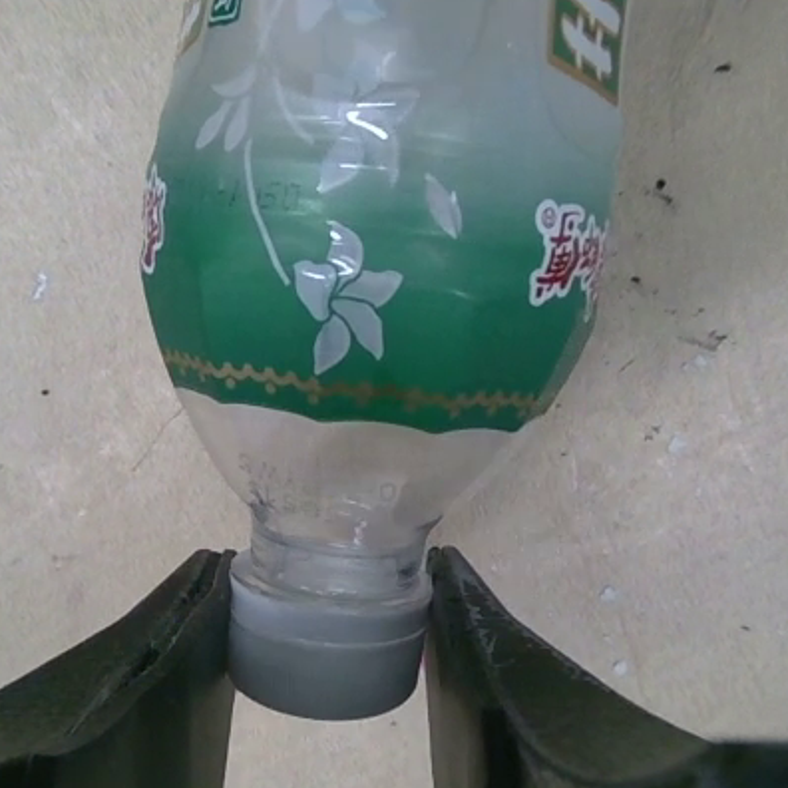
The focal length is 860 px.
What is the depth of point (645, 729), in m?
0.074
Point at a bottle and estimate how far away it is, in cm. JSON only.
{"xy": [385, 166], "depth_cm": 9.3}
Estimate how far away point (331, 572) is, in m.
0.118
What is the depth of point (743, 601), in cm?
18.5
